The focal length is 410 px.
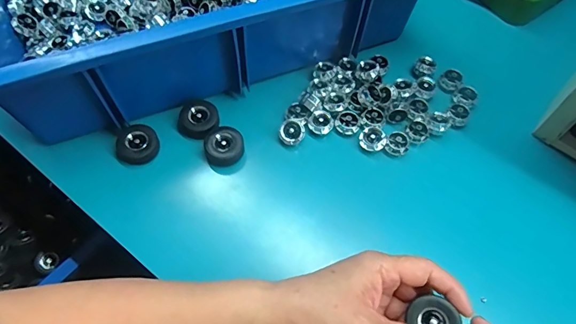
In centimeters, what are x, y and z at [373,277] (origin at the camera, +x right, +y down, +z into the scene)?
(5.9, 8.0, 28.2)

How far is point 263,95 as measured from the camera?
0.436 m

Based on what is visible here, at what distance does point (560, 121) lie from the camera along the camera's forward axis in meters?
0.409

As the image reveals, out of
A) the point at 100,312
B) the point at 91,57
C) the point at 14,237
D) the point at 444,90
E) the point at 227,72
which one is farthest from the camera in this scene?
the point at 14,237

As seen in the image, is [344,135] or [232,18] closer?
[232,18]

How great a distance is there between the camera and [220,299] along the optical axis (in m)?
0.281

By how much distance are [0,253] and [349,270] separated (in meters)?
0.488

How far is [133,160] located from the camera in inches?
15.24

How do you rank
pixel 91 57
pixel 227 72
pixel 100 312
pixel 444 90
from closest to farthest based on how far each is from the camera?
pixel 100 312 → pixel 91 57 → pixel 227 72 → pixel 444 90

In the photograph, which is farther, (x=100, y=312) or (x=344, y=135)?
(x=344, y=135)

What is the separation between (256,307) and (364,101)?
0.785 feet

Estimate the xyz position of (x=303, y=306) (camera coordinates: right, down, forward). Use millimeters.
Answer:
(11, 96, 272)

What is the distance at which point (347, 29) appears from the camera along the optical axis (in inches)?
16.65

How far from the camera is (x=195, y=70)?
1.287 ft

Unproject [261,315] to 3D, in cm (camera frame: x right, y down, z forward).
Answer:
(-1.8, 10.2, 27.3)

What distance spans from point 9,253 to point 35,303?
0.322 m

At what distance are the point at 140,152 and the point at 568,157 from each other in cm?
42.3

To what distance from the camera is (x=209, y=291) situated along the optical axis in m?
0.289

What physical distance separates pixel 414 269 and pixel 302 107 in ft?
0.649

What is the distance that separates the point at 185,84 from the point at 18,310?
0.238m

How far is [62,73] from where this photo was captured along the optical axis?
0.315 metres

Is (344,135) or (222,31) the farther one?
(344,135)

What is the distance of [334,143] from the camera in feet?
1.366
